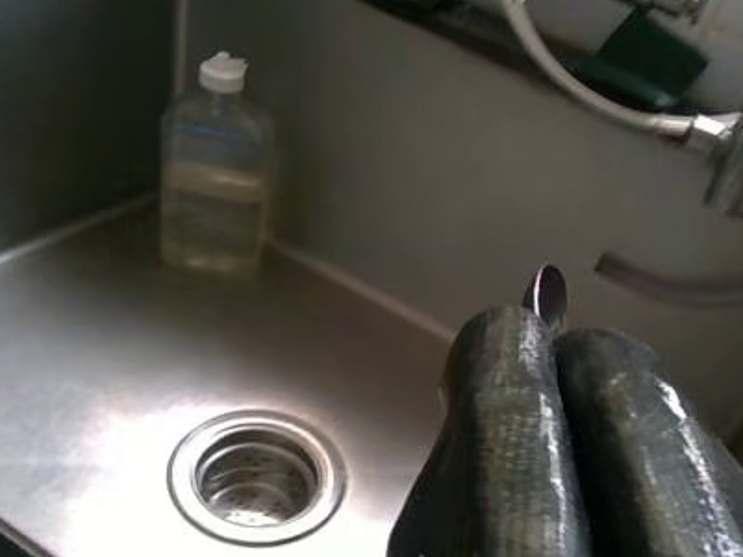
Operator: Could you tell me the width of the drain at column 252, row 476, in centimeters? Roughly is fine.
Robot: It measures about 10 cm.
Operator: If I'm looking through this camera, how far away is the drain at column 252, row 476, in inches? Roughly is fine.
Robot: Maybe 19 in.
